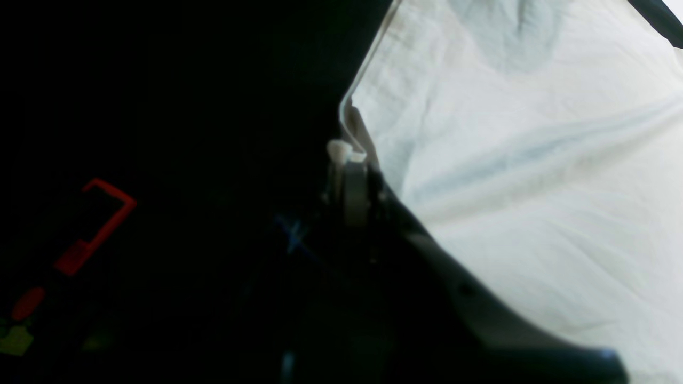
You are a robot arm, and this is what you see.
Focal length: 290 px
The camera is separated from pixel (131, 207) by 19.0 centimeters.
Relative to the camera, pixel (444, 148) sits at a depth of 24.9 centimeters.
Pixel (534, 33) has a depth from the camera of 30.9 centimeters.
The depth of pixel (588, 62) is 31.3 centimeters.
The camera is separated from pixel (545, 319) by 22.5 centimeters.
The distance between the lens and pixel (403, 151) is 24.1 centimeters.
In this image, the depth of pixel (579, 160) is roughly 27.4 centimeters.
